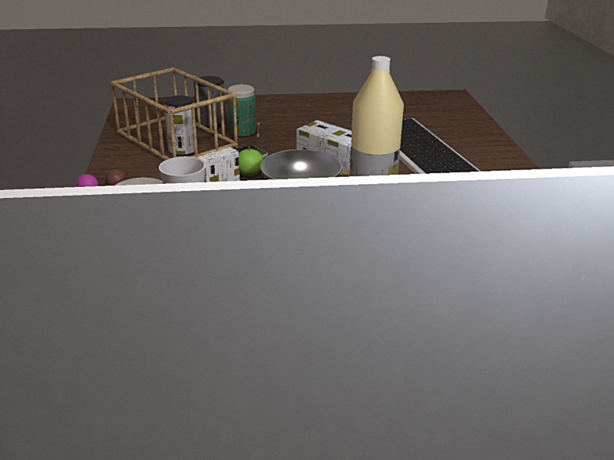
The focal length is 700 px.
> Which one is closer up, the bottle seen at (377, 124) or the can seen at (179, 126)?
bottle
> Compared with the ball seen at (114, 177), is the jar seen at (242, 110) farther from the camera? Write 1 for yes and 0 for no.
1
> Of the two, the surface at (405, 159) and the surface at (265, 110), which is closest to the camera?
surface at (405, 159)
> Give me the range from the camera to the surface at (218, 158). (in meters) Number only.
1.40
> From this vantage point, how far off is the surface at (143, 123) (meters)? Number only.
1.72
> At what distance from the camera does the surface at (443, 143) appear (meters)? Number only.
1.62
